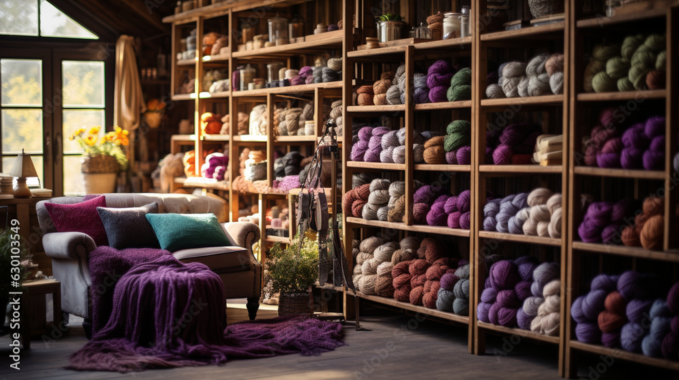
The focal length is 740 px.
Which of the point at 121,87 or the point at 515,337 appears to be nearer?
the point at 515,337

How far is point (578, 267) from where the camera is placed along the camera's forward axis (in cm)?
393

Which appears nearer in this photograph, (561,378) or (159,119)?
(561,378)

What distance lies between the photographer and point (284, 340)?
177 inches

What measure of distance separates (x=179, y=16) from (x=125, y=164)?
1.58 metres

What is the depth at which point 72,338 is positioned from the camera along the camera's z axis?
187 inches

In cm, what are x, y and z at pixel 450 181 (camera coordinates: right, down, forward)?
(78, -6, 516)

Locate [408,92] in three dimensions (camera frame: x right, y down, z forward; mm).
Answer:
(445, -629, 4766)

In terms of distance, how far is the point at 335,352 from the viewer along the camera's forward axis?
14.5 feet

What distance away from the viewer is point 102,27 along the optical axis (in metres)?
7.55

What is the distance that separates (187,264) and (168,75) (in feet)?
11.6

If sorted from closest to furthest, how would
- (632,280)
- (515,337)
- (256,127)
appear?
(632,280) → (515,337) → (256,127)

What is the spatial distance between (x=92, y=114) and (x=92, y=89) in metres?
0.26

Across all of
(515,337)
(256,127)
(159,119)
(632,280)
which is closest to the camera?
(632,280)

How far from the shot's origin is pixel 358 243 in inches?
214

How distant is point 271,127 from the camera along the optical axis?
20.2 feet

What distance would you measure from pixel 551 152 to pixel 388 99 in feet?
4.42

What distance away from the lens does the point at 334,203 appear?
17.4 feet

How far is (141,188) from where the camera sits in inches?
301

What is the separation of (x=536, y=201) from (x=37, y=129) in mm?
5262

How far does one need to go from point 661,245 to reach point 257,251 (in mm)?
3638

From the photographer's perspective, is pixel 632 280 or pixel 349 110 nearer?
pixel 632 280

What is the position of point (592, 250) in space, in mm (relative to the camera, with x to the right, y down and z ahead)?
(1294, 308, 3779)
